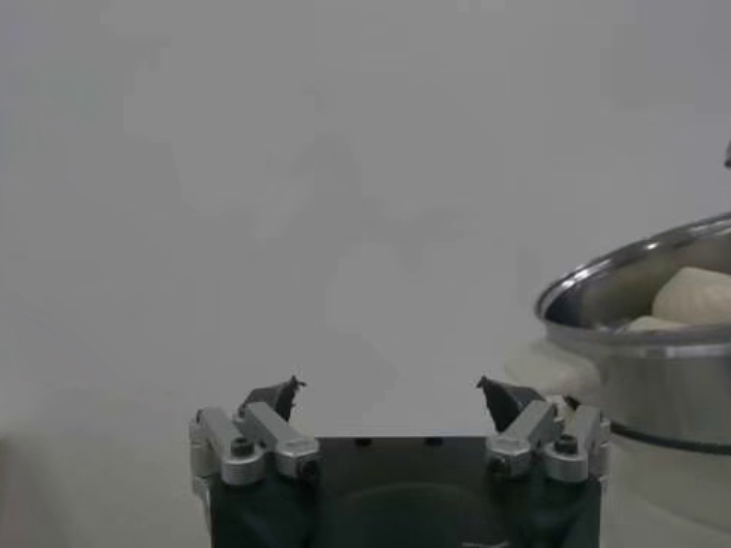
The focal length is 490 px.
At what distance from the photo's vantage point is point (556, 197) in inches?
25.34

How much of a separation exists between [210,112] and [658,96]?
0.569 metres

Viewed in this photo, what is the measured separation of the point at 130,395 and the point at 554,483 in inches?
24.69

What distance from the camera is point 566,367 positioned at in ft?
1.128

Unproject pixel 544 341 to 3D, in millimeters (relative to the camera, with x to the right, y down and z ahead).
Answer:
(142, 54, 390)

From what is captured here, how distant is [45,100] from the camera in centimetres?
60.3

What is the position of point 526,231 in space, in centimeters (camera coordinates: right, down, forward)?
(21.3, -5.6, 64.9)

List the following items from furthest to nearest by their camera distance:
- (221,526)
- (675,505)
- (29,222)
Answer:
(29,222) → (675,505) → (221,526)

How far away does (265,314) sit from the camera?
647 mm

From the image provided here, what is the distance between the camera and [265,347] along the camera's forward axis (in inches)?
25.68

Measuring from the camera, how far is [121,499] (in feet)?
2.168

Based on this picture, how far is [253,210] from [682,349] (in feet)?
1.633

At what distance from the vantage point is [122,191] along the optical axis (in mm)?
620

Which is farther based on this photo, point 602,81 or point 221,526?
point 602,81

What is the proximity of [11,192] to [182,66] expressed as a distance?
0.268m

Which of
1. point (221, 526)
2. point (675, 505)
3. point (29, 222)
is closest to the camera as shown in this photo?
point (221, 526)

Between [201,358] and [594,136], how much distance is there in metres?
0.590

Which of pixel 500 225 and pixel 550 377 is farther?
pixel 500 225

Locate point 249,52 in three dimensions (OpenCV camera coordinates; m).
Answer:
(-0.146, -0.276, 0.611)

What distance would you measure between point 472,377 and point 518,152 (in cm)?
30.6

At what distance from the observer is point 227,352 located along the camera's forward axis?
0.650 metres

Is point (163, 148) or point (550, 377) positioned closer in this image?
point (550, 377)

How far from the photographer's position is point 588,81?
62.3cm
